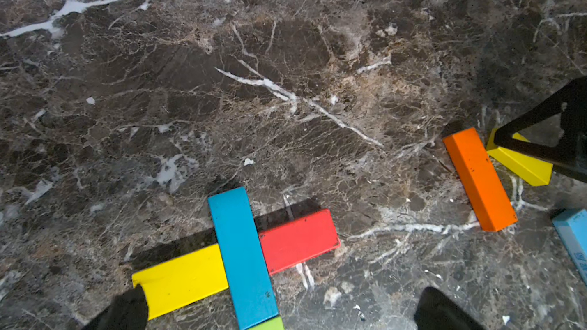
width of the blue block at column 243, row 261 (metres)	0.029
